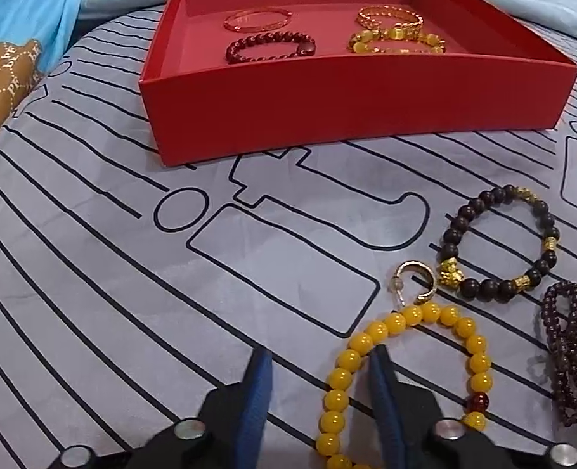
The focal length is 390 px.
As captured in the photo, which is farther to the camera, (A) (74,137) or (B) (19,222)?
(A) (74,137)

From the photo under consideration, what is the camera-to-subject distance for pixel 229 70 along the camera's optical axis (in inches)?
5.94

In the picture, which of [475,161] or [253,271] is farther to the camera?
[475,161]

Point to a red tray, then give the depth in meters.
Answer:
(356,113), 0.180 meters

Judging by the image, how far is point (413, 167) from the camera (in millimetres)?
183

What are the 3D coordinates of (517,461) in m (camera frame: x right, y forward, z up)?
(0.049, 0.063, -0.049)

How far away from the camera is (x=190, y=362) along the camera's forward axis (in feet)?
0.414

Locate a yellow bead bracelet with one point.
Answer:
[337,400]

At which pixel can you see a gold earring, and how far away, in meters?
(416,284), 0.143 meters

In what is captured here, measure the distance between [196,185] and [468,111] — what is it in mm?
147

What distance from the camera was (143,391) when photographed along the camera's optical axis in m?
0.119

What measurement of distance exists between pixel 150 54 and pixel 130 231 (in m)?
0.086

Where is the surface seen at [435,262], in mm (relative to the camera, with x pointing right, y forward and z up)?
(59, 149, -11)

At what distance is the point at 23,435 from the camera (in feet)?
0.346

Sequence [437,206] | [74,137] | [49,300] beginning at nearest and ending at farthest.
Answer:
[49,300], [437,206], [74,137]

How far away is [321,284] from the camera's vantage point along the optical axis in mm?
144

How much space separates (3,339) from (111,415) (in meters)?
0.065

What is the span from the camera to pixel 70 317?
13.6 cm

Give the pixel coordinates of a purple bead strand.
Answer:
[575,350]

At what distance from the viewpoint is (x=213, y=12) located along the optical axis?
1.082 feet

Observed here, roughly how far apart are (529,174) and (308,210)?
0.405ft
